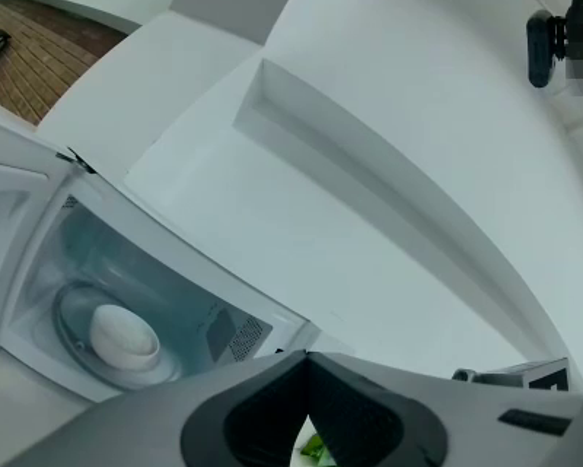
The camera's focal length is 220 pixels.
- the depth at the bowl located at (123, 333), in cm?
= 23.1
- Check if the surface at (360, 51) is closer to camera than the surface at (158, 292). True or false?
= False
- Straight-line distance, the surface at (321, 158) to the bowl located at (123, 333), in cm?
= 61.0
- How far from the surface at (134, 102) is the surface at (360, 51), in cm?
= 62.8
